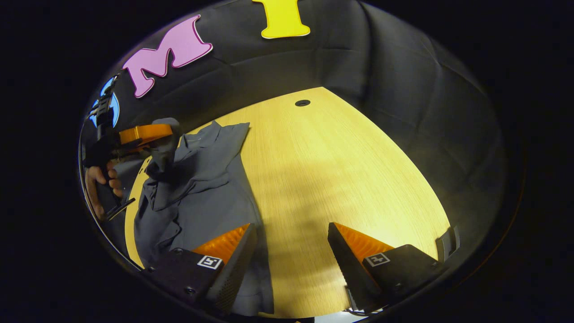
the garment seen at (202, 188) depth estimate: 29.2 cm
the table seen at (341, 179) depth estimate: 24.4 cm
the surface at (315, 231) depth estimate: 19.7 cm
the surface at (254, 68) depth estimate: 38.3 cm
